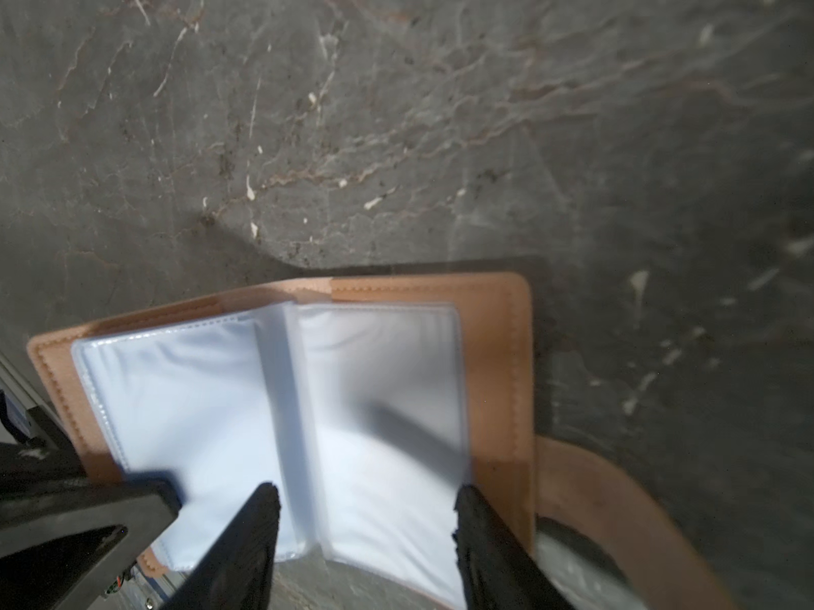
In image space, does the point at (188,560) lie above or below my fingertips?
Below.
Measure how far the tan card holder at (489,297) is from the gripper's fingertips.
6.1 cm.
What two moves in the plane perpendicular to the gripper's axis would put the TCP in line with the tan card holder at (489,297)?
Right: 3.2 cm and up: 5.0 cm.
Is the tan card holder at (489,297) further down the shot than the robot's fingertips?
No.
